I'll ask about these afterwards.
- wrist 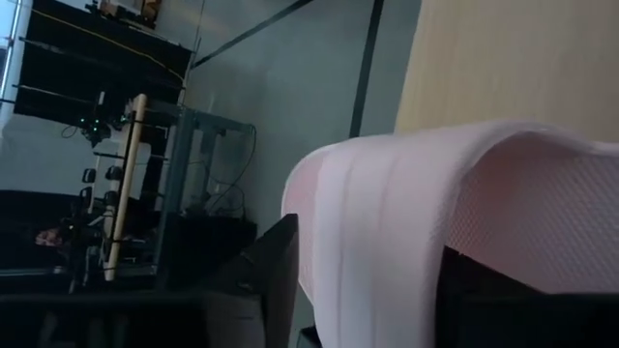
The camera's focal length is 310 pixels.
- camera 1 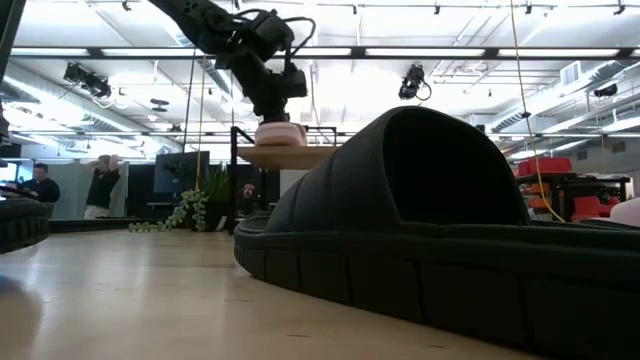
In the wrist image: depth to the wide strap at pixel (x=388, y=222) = 0.08 m
